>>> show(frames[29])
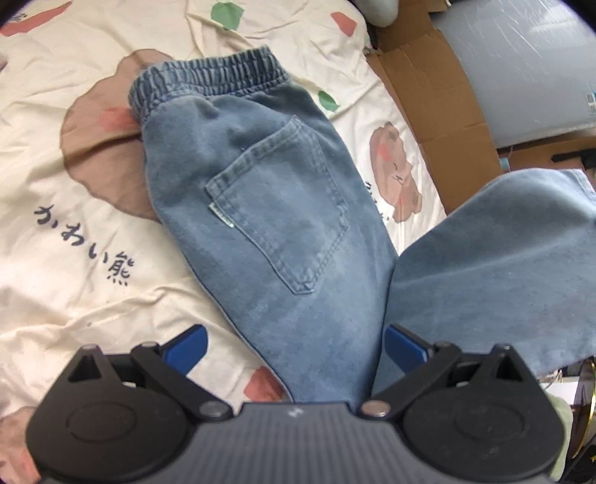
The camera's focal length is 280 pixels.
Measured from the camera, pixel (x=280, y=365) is 0.256 m away.
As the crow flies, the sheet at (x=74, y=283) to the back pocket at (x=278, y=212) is 0.191 m.
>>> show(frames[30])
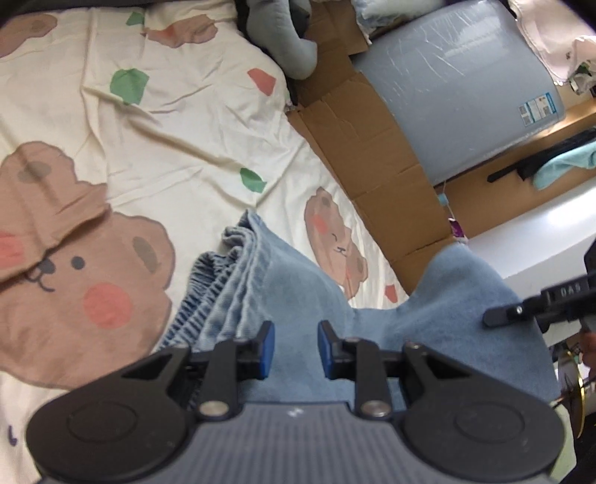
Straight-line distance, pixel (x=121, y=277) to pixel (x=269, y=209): 0.222 m.
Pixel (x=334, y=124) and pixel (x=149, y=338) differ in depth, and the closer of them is pixel (x=149, y=338).
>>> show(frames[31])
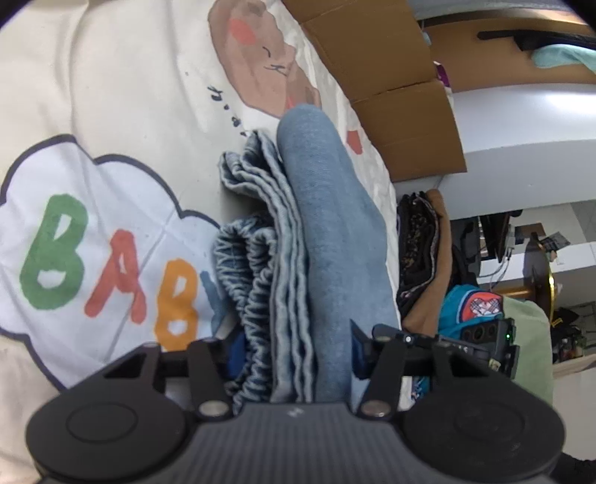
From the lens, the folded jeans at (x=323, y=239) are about 0.132 m away.
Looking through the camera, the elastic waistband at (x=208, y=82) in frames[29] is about 0.196 m away.
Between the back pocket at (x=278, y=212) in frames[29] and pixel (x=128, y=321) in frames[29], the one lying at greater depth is the back pocket at (x=278, y=212) in frames[29].
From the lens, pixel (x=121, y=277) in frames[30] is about 0.183 m away.
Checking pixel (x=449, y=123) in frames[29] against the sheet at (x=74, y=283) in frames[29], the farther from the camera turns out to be pixel (x=449, y=123) in frames[29].
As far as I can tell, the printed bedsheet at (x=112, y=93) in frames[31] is 0.096 m from the camera.
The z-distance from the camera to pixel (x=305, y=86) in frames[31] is 0.303 m.
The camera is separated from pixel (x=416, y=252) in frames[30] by 0.722 m.
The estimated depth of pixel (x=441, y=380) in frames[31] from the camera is 0.068 m.
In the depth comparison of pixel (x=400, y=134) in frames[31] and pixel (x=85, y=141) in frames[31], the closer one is pixel (x=85, y=141) in frames[31].
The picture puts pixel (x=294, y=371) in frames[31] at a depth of 0.118 m.
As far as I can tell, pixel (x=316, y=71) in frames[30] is 0.643 m from the camera.
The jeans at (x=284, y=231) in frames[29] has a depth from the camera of 0.262 m.
